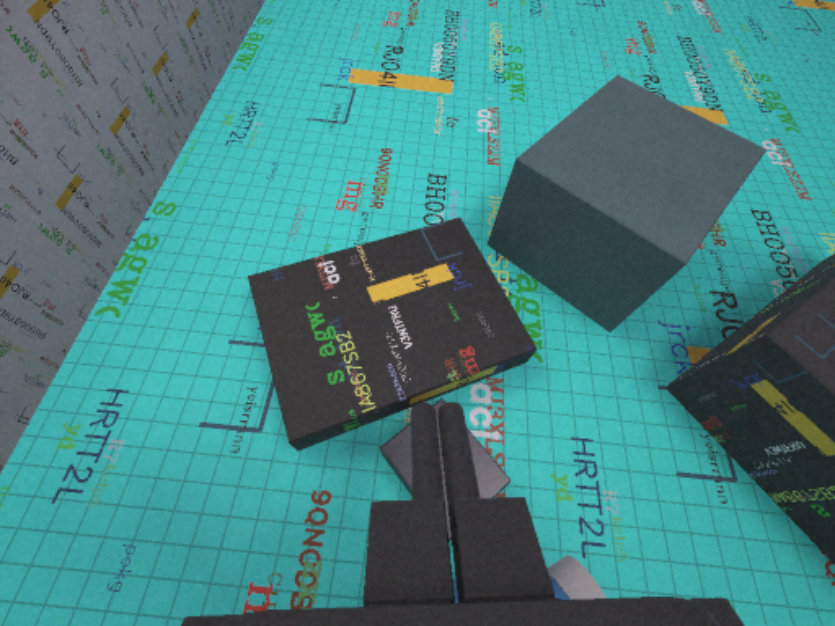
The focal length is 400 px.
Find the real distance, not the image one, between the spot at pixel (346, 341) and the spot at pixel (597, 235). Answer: 6.0 in
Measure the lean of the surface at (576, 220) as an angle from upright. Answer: 0 degrees
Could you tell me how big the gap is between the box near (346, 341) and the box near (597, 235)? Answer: 0.7 in
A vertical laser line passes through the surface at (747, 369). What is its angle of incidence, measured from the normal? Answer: 90 degrees
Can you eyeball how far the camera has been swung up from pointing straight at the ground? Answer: 29 degrees
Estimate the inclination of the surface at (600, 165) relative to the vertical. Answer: 90 degrees
